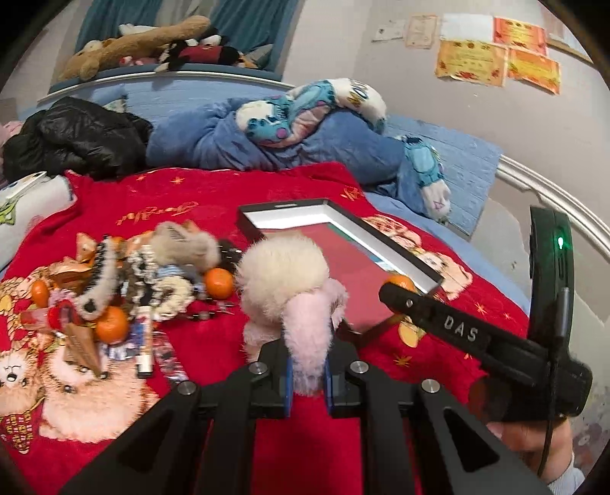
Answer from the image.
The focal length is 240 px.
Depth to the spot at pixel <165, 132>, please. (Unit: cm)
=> 57.9
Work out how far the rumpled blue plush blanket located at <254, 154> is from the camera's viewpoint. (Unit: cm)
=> 70.8
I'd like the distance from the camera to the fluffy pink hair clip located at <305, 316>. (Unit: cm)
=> 9.9
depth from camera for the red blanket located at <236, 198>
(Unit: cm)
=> 52.6
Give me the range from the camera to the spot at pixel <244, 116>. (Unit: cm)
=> 65.3
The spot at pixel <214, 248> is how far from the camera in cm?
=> 28.2
